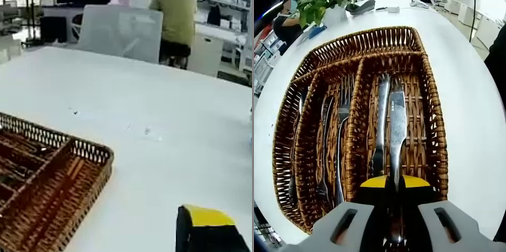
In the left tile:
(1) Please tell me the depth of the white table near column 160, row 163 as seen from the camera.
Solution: about 50.7 cm
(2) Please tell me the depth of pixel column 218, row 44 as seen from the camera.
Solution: about 254.6 cm
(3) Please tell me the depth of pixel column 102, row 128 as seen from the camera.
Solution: about 57.1 cm
